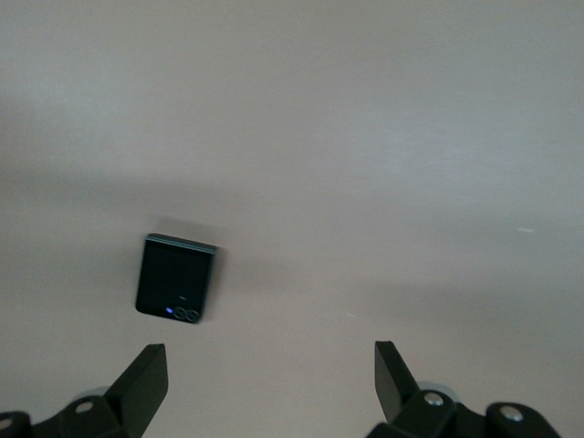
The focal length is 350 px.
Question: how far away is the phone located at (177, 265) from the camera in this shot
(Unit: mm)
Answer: about 358 mm

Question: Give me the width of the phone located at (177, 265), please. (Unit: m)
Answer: about 0.071 m

